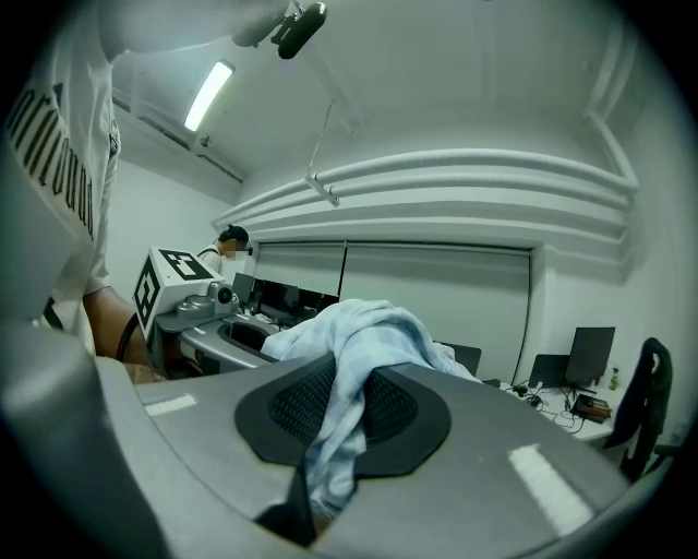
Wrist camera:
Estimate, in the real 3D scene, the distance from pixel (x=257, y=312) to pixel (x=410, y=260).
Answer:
183.5 cm
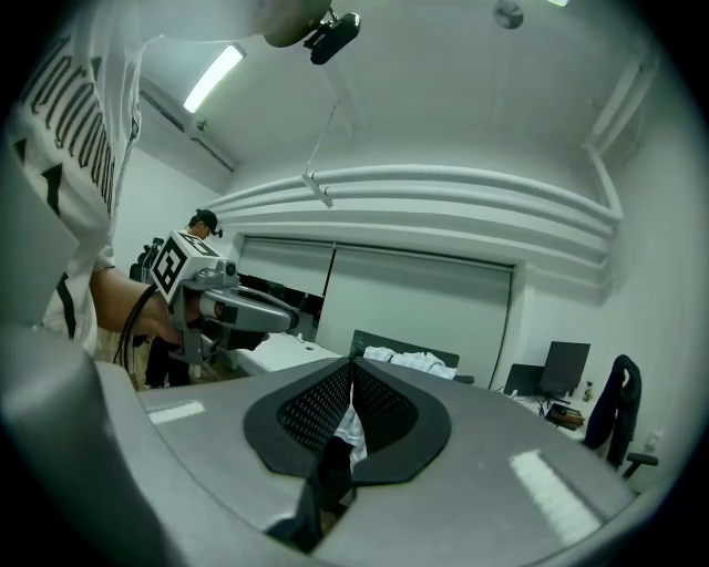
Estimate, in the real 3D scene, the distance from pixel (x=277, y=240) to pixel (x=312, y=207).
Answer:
79.7 cm
